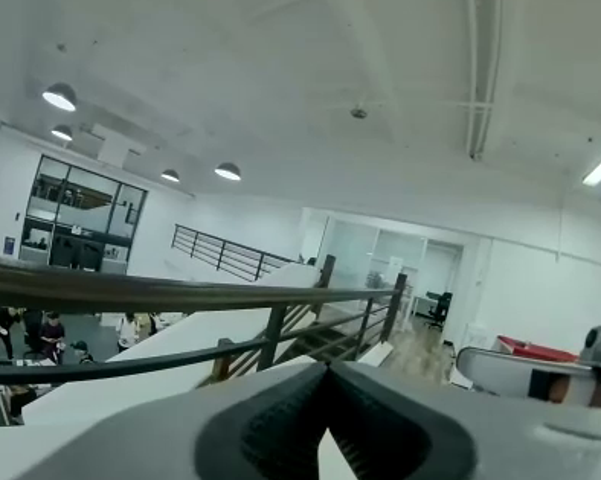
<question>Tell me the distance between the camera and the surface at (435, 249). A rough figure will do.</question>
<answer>The z-distance from the camera to the surface at (435, 249) is 19 ft.</answer>
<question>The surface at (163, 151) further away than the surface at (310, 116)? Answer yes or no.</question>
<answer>Yes.</answer>
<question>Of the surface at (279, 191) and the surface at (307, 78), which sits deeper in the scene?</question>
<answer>From the camera's viewpoint, the farther of the surface at (279, 191) and the surface at (307, 78) is the surface at (279, 191).</answer>
